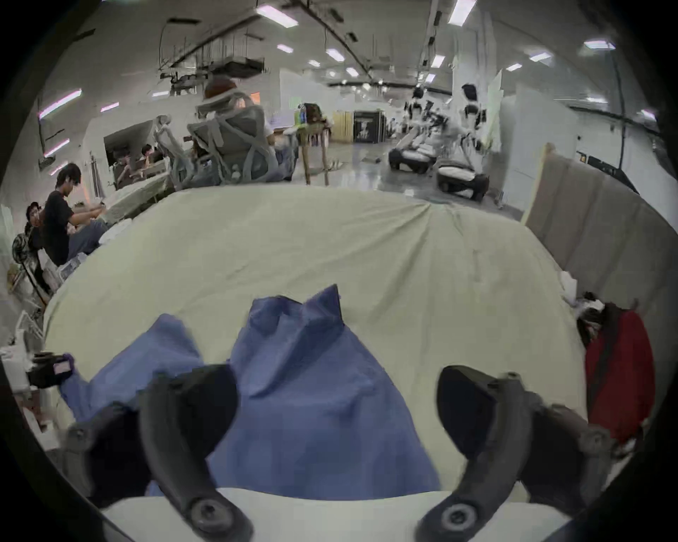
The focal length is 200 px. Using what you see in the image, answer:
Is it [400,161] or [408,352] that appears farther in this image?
[400,161]

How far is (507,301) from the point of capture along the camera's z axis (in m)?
0.306

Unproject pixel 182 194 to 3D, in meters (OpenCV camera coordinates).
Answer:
(-0.968, -0.473, 0.931)

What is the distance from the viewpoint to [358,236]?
1.546 feet

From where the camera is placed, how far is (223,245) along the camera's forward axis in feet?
1.475

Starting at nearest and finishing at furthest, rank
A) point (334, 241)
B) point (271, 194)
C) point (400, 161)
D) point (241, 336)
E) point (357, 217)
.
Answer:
point (241, 336) < point (334, 241) < point (357, 217) < point (271, 194) < point (400, 161)

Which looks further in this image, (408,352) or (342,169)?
(342,169)

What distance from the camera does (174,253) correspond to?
0.430m

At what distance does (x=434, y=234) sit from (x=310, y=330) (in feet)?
1.363

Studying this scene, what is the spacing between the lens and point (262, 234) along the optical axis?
48.5cm

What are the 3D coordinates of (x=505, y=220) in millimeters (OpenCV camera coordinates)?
(651, -198, 597)

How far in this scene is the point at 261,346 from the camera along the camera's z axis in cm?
23.7

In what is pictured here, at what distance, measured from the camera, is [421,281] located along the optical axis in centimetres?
35.4

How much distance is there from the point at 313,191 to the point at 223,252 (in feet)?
1.474

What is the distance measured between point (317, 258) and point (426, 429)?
1.132 ft

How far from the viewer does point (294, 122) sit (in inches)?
57.44

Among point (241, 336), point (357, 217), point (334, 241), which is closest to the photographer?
point (241, 336)

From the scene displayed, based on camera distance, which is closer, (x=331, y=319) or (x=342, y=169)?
(x=331, y=319)

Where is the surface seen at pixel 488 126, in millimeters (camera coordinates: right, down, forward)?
(2162, -2093, 1859)

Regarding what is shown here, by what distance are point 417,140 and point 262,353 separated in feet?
12.202

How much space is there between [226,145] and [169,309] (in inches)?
45.71

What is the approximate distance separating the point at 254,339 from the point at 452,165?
3000 millimetres

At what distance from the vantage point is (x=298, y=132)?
134.7 cm
